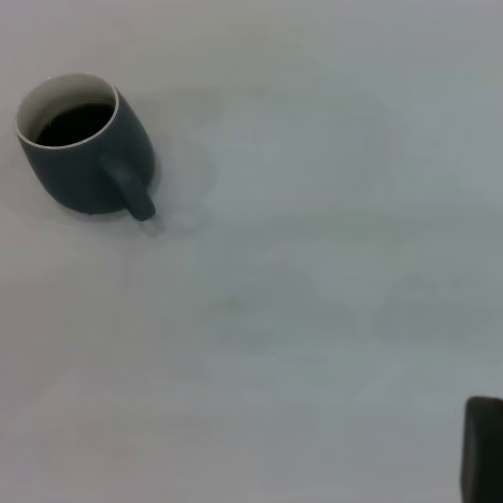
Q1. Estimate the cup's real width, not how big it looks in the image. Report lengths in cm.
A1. 9.3 centimeters

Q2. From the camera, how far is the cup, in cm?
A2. 49.8 centimeters

